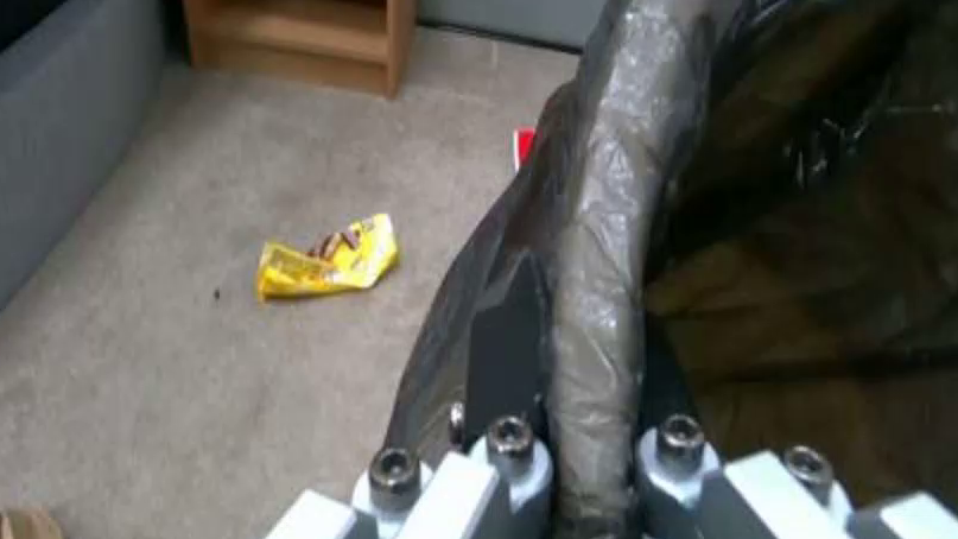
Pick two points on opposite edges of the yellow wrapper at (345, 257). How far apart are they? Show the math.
True size ~ 18.2 cm
Opposite edges: (256, 281), (396, 245)
Apparent size = sqrt((396 - 256)**2 + (281 - 245)**2) = 145 px
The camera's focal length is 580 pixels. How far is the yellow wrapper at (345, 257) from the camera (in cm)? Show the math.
Distance from the camera = focal length * true size / apparent size = 580 * 18.2 / 145 = 72.8 cm
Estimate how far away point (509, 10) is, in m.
1.317
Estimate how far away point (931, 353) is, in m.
0.220
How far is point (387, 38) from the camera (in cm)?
105.5
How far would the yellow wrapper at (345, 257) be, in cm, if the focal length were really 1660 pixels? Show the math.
Distance from the camera = focal length * true size / apparent size = 1660 * 18.2 / 145 = 208.4 cm
